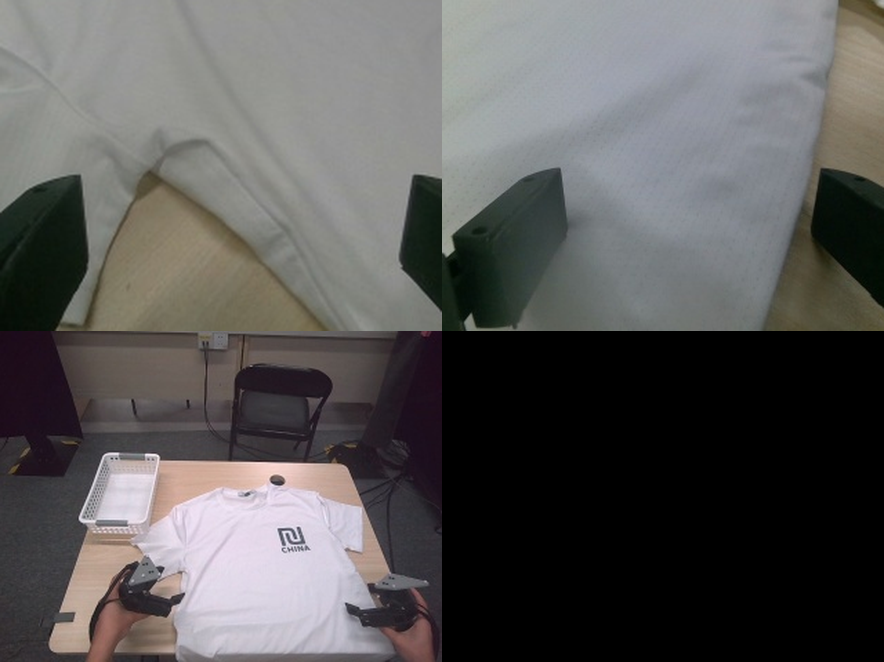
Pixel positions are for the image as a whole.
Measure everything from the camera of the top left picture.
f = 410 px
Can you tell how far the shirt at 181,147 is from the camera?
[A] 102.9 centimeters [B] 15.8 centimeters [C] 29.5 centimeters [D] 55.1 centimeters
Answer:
B
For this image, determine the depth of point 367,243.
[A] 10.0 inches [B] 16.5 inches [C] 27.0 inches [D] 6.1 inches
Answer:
D
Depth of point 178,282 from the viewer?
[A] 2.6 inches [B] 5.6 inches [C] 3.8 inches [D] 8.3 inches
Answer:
B
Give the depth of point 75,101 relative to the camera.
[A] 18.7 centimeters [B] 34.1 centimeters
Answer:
A
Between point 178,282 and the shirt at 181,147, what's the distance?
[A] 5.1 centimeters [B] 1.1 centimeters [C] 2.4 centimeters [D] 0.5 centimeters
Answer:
A
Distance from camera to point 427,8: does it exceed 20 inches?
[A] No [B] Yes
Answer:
A
